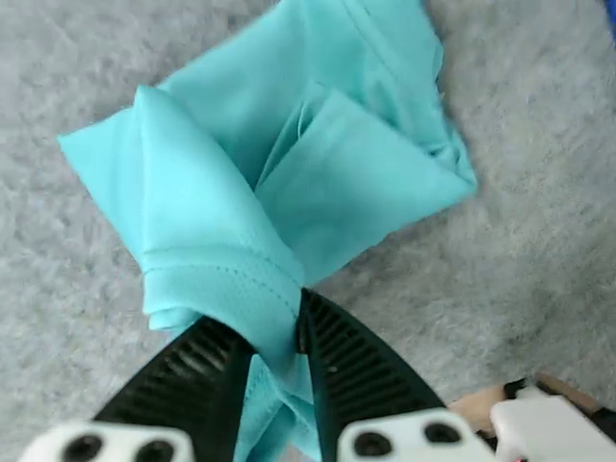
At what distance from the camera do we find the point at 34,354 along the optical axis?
0.833 ft

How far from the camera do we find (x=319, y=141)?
207 millimetres

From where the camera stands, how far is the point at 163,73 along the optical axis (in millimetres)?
228

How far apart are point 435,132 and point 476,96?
3.5 centimetres

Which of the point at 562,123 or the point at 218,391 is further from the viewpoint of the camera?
the point at 562,123

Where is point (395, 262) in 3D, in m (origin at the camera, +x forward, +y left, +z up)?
(0.247, -0.056, -0.020)

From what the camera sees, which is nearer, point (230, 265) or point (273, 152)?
point (230, 265)

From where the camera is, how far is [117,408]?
83 mm

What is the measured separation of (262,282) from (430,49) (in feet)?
0.514

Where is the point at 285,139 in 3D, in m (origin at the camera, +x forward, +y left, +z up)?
(0.210, 0.005, 0.042)

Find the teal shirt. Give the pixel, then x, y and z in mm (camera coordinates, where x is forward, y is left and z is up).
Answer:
[290,184], at (211, 3, 20)

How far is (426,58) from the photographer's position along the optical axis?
8.55 inches

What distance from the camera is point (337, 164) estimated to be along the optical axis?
20.9 centimetres

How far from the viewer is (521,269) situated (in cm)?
25.0

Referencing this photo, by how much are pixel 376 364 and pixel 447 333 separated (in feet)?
0.584

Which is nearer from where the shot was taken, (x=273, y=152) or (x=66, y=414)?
(x=273, y=152)

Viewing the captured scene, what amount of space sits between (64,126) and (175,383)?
19.1cm

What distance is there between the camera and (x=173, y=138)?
0.154 m
